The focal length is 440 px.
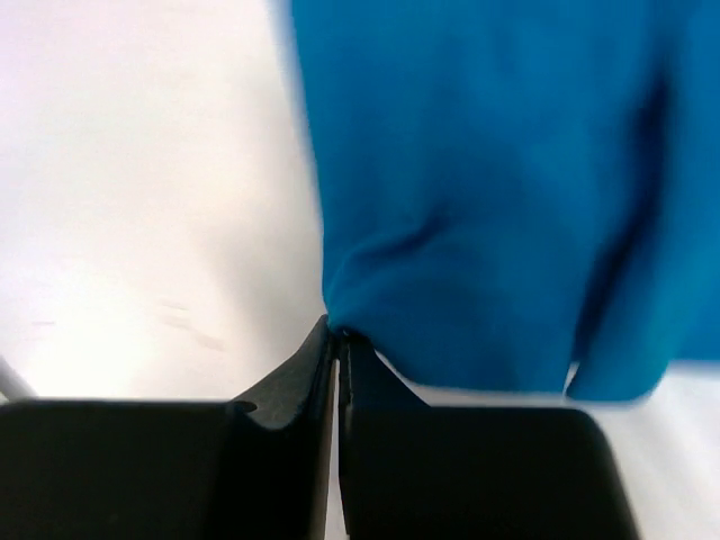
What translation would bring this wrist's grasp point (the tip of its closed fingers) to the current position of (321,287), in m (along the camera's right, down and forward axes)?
(-0.008, -0.013, 0.010)

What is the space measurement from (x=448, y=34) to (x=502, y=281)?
7.3 cm

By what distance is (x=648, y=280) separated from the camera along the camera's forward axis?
0.127 m

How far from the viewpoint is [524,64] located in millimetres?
116

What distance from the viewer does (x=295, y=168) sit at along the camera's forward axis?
0.475 feet

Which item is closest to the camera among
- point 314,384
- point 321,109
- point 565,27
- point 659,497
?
point 314,384

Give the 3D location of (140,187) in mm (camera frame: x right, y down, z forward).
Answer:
(-80, -33, 160)

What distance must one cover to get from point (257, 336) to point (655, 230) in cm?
13.8

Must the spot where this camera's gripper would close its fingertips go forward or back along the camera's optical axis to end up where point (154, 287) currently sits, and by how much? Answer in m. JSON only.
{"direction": "forward", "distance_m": 0.025}

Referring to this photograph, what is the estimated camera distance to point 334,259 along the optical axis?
0.150 m

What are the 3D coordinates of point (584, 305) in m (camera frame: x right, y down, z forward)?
(0.070, 0.009, 0.138)

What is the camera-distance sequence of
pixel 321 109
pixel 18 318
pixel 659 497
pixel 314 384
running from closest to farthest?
pixel 314 384, pixel 321 109, pixel 659 497, pixel 18 318

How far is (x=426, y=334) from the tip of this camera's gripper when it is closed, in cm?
2.9

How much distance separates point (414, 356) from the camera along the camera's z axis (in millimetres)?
148

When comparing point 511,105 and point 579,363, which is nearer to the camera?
point 511,105

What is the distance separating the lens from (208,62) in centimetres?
13.8

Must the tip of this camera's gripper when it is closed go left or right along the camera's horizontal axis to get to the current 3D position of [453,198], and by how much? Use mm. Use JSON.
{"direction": "right", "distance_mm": 35}

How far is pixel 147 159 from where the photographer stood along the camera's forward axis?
0.155 m

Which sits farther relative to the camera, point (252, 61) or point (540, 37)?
point (252, 61)

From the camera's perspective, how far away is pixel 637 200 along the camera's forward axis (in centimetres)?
12.2

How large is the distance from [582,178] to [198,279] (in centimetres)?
13.6

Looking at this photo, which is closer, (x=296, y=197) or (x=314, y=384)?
(x=314, y=384)

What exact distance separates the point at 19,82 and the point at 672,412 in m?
0.254

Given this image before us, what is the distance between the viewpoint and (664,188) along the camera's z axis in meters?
0.117

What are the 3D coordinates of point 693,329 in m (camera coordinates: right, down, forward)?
(0.100, 0.016, 0.130)

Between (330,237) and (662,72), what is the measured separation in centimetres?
10.1

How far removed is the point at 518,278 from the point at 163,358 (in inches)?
5.77
